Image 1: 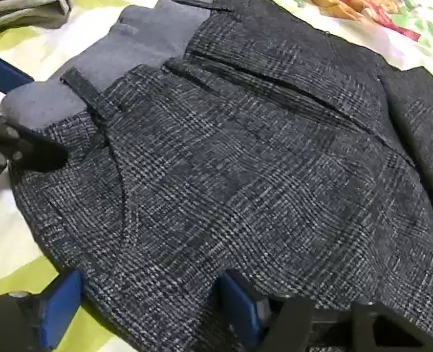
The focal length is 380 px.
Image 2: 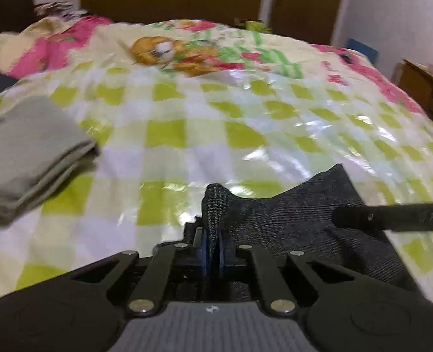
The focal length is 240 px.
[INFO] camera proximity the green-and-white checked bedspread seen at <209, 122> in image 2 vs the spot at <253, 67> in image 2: the green-and-white checked bedspread seen at <209, 122> in image 2
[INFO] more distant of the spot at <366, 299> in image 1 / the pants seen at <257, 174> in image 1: the pants seen at <257, 174> in image 1
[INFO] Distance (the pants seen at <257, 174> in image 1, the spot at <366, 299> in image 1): 8.6 cm
